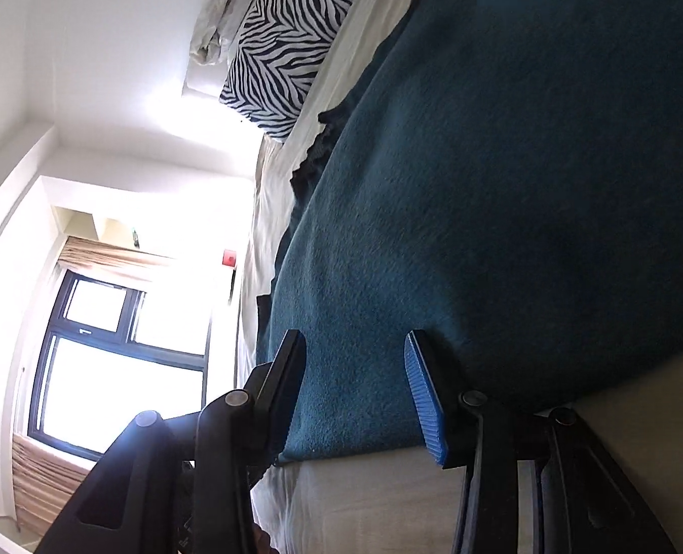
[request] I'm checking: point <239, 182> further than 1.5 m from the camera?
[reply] yes
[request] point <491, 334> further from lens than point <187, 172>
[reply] no
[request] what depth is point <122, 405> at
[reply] 2.09 m
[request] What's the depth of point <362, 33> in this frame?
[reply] 0.37 m
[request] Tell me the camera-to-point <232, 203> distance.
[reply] 2.51 m
